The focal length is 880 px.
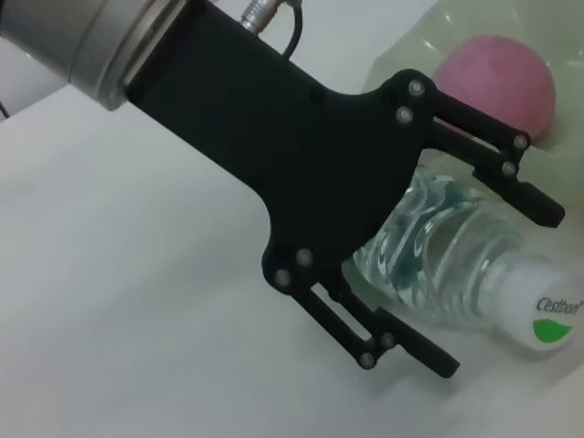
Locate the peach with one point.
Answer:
(497, 92)

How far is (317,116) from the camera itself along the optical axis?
283 millimetres

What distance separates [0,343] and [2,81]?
431 mm

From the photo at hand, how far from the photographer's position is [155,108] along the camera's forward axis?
28.6cm

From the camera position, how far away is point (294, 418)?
1.218ft

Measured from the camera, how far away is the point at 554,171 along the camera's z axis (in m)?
0.375

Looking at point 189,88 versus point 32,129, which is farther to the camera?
point 32,129

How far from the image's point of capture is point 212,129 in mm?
287

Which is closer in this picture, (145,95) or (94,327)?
(145,95)

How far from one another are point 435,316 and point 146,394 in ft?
0.476

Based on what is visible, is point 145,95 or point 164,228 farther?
point 164,228

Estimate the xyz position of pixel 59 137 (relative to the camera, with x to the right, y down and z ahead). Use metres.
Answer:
(-0.192, -0.067, 0.743)

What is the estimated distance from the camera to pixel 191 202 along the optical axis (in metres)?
0.567

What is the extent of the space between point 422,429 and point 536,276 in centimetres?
7.4

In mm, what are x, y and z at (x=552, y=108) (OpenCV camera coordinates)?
(131, -55, 441)

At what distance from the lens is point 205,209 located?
1.808ft

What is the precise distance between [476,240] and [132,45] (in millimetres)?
150

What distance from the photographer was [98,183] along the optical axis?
2.110ft
